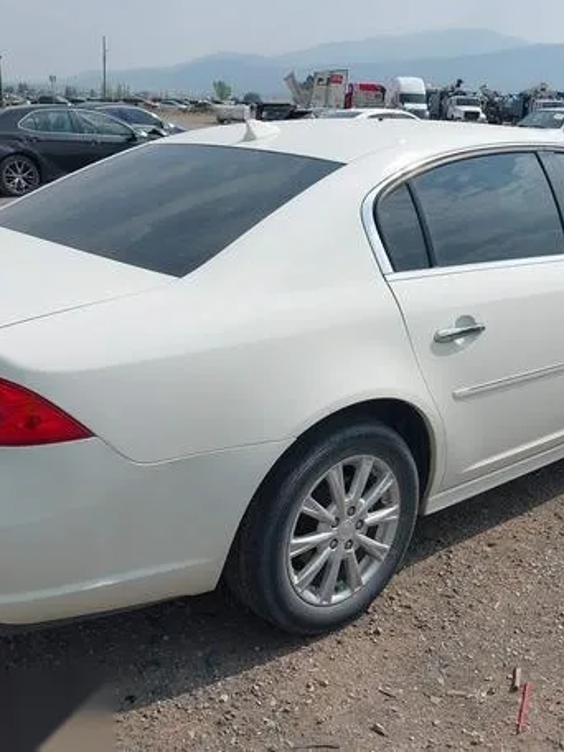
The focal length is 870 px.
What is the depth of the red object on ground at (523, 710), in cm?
253.9
